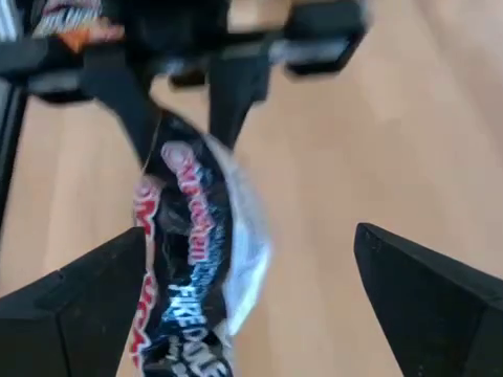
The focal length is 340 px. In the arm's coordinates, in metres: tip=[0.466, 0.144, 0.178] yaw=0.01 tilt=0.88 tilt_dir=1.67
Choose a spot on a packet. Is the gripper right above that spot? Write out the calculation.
Packet: pixel (197, 263)
Spot straight below the gripper: (250, 266)
Gap right in the picture ≈ -0.019 m
Gap up in the picture ≈ 0.001 m
Picture right, in the arm's axes = (cos(yaw), sin(yaw)) = (cos(0.01), sin(0.01)) = (1.000, 0.010)
Picture up, in the arm's axes = (-sin(yaw), cos(yaw)) = (-0.010, 1.000)
Move = gap right * picture right + gap up * picture up = -0.019 * (1.000, 0.010) + 0.001 * (-0.010, 1.000) = (-0.019, 0.001) m
New position = tip + move = (0.466, 0.144) + (-0.019, 0.001) = (0.447, 0.145) m
Length of the move = sqrt((-0.019)^2 + 0.001^2) = 0.019 m
Lined up (within 0.02 m)? 0.019 < 0.02, so yes
